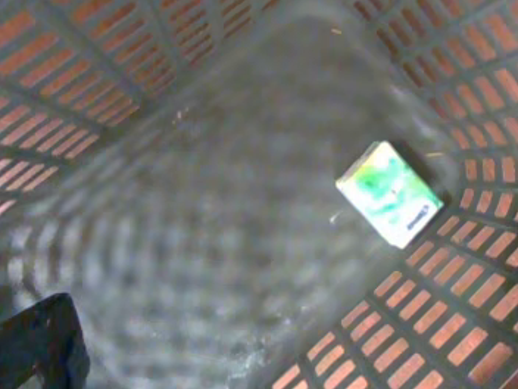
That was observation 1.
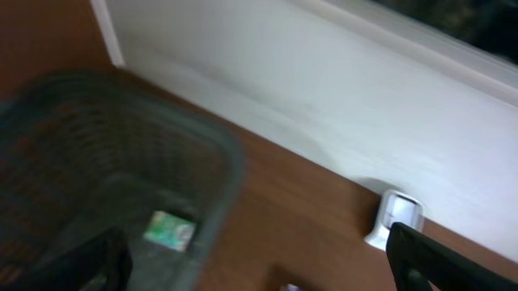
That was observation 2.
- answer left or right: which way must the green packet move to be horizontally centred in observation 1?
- left
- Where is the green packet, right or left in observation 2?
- left
